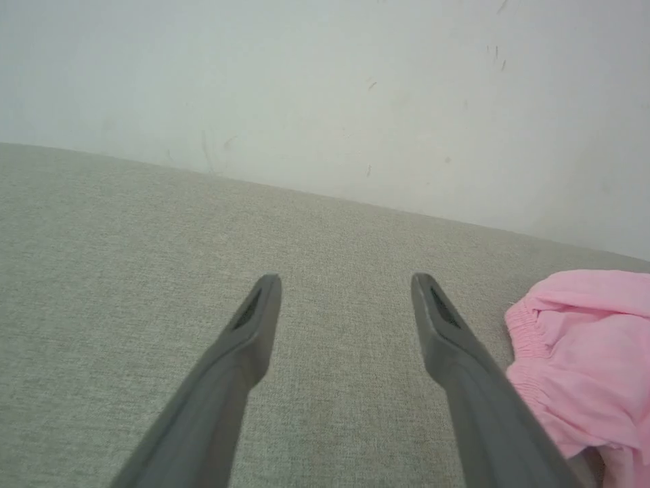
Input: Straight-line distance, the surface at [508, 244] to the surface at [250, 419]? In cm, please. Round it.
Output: 36 cm
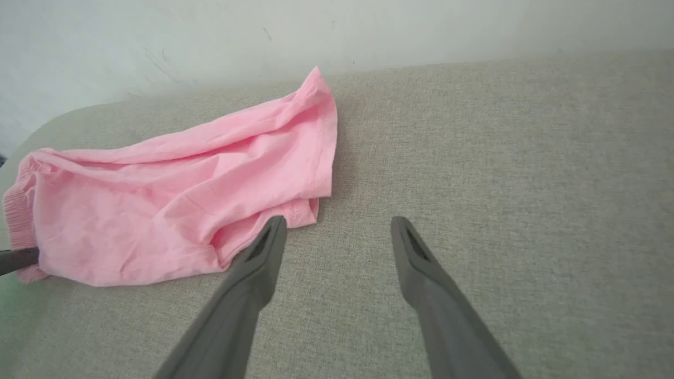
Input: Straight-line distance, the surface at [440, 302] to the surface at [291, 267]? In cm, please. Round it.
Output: 12 cm
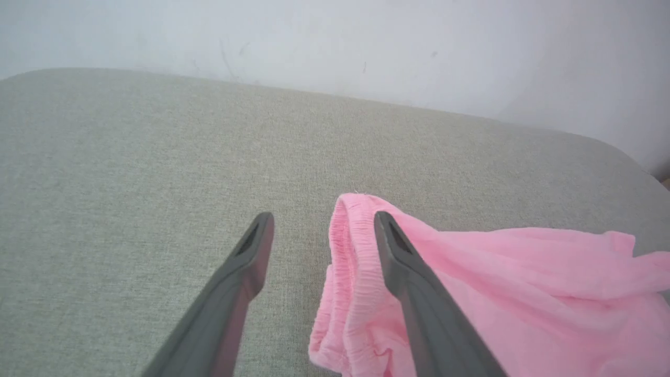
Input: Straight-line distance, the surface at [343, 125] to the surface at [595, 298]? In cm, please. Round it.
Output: 30 cm
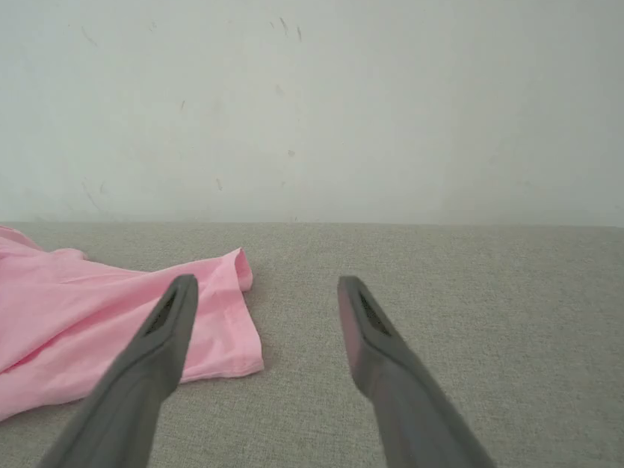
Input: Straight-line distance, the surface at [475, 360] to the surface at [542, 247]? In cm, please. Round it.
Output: 18 cm
